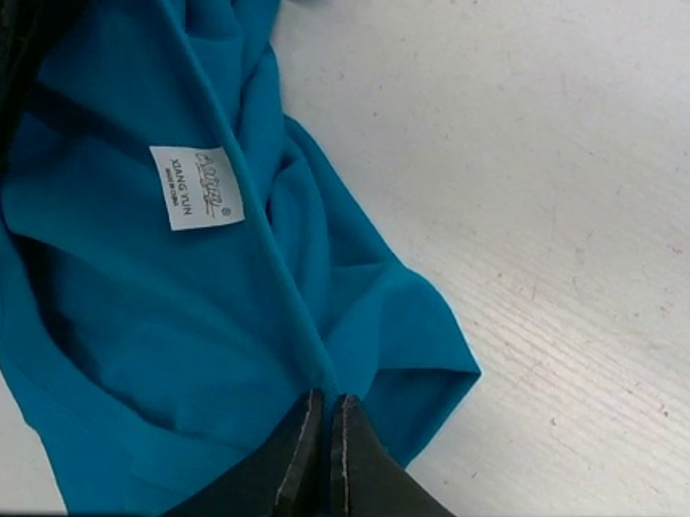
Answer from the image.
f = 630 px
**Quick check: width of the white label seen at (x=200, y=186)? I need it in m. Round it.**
Approx. 0.02 meters.

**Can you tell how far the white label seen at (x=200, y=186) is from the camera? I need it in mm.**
Approx. 184 millimeters.

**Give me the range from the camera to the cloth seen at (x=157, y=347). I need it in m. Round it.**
Approx. 0.18 meters.

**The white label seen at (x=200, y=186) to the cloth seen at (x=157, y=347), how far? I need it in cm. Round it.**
Approx. 5 centimeters.

